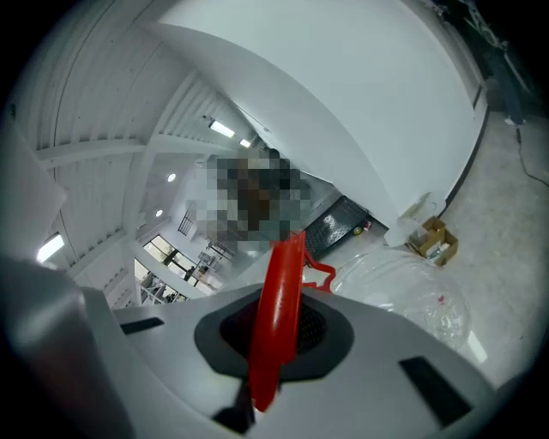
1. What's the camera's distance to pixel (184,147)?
2.06 m.
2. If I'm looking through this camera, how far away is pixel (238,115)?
3.05 m.
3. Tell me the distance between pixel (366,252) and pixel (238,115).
4.36 m.
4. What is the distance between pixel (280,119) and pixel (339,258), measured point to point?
1.49 m.
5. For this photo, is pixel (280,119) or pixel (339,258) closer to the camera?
Pixel (280,119).
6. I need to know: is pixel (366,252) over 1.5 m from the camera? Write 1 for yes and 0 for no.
0
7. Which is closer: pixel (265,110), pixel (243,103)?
Pixel (265,110).
